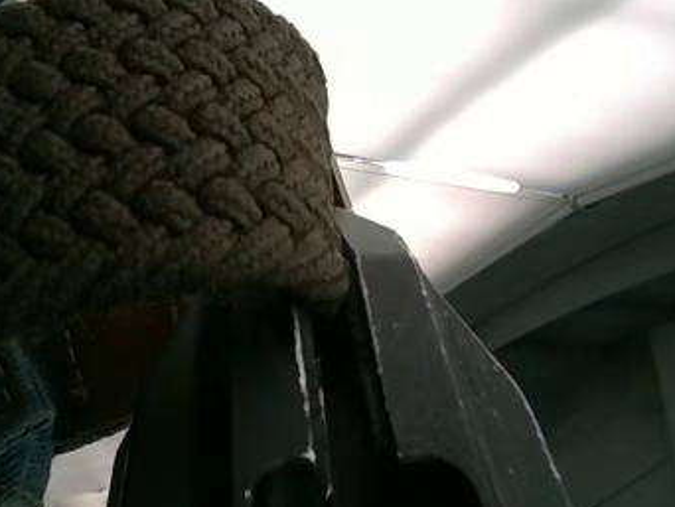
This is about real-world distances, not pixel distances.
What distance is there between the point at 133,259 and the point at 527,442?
0.036 meters

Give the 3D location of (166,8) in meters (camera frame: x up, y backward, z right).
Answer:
(0.023, -0.071, -0.016)

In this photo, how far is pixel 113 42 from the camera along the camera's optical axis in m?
0.068

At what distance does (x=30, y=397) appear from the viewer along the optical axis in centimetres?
10.8

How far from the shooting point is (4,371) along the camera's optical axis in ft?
0.343

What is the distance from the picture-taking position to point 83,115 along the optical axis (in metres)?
0.065

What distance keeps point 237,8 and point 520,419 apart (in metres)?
0.046

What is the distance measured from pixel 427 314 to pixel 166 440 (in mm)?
25

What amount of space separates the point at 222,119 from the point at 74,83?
1.4cm

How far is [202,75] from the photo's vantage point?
6.9 cm

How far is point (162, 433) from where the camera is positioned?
63mm

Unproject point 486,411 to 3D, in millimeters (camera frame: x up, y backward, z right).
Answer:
(-13, -68, 12)

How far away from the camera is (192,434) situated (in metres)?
0.063

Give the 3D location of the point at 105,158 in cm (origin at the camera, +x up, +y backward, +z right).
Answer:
(0.8, -6.5, -2.0)

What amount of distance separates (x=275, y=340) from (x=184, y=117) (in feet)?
0.069

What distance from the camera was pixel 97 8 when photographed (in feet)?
0.224

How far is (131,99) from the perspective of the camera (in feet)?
0.217

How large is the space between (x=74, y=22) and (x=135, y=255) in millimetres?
23
